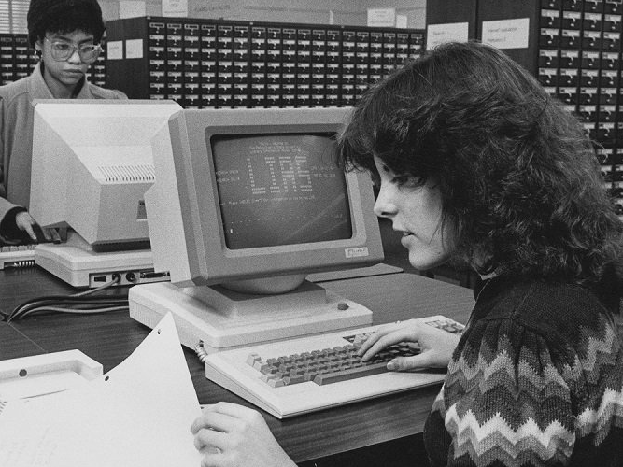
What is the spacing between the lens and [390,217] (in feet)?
3.57

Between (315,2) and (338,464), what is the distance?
37.1 ft

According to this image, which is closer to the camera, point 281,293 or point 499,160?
point 499,160

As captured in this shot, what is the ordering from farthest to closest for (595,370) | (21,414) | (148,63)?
(148,63) → (21,414) → (595,370)

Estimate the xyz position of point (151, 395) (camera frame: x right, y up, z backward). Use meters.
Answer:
(-0.22, -0.23, -1.18)

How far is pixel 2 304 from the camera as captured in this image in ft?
6.09

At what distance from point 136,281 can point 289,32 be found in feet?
18.7

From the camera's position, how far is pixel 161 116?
86.7 inches

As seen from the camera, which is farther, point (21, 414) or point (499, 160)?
point (21, 414)

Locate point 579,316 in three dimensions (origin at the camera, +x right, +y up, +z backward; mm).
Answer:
(287, -89, -933)

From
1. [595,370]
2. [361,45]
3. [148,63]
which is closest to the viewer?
[595,370]

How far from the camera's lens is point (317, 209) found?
5.35ft

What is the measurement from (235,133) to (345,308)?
0.40 metres

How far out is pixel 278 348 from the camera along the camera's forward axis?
1427 mm

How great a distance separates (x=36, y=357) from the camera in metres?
1.35

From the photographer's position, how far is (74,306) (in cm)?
182

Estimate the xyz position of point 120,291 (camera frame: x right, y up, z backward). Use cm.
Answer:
(-45, -14, -198)

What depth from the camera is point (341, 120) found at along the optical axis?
5.41 feet

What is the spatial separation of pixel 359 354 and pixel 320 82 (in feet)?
21.4

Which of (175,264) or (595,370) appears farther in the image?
(175,264)

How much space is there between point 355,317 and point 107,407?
0.60m

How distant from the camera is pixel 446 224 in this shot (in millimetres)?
1043

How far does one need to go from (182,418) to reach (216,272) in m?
0.39
